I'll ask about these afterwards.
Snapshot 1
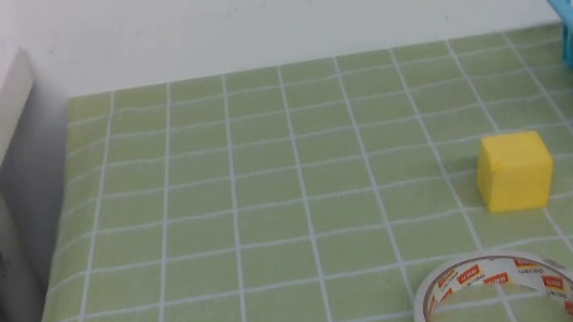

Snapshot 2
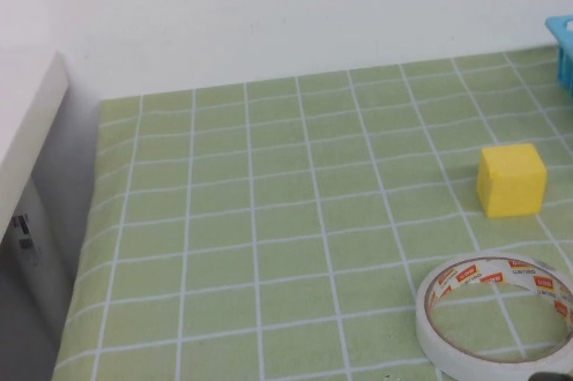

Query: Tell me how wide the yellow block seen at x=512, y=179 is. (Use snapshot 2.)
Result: 5.0 cm
